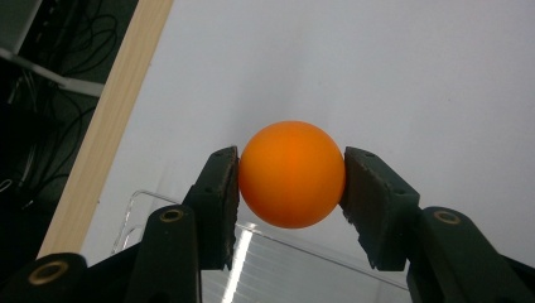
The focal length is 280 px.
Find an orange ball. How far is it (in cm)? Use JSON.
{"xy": [292, 169], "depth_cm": 8.1}
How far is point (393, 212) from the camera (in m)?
0.066
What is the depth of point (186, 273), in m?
0.048
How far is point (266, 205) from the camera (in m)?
0.084
